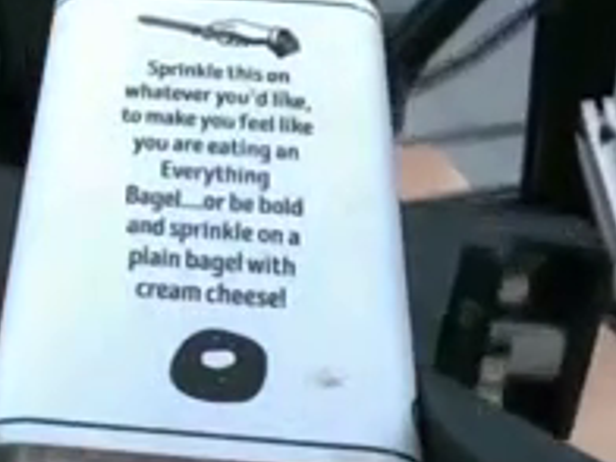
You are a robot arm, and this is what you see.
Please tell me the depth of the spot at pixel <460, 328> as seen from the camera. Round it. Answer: 8 inches
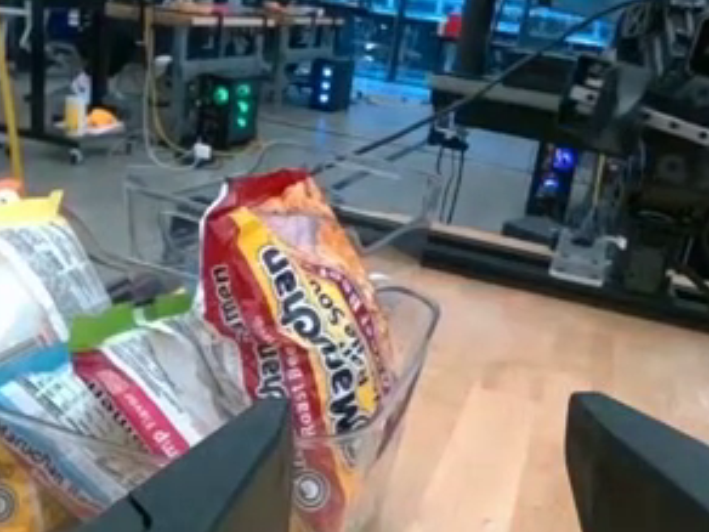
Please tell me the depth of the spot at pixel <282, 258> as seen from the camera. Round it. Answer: 12 inches
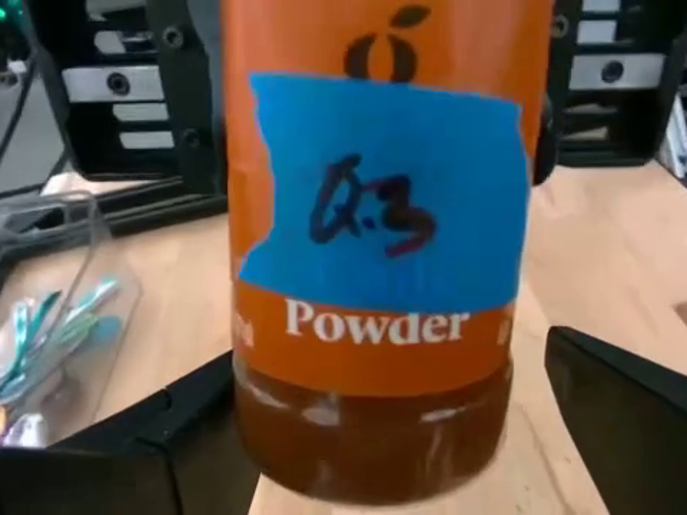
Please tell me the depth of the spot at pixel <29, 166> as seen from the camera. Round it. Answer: 103 inches
